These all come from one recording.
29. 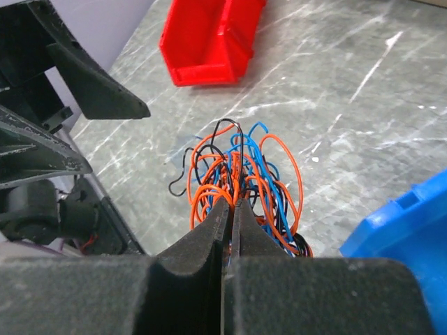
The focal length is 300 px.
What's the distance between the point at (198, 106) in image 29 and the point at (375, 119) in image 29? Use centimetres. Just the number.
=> 26.7
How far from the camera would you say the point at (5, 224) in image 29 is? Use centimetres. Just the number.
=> 41.2
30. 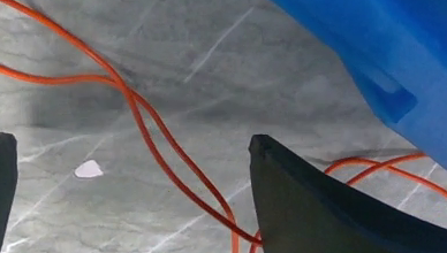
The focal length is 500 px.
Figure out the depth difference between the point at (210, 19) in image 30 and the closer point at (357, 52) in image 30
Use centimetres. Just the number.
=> 5.5
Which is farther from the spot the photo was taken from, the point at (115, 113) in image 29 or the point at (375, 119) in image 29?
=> point at (375, 119) in image 29
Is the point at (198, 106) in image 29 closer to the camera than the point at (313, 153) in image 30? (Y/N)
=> N
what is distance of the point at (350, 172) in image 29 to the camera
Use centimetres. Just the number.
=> 32.2
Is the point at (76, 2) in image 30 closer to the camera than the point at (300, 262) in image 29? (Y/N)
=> N
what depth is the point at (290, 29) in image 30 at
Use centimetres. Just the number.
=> 14.3
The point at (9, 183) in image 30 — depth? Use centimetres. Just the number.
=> 13.0
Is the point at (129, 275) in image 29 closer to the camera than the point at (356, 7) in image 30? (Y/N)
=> Y
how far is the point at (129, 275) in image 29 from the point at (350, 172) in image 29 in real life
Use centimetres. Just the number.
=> 32.5
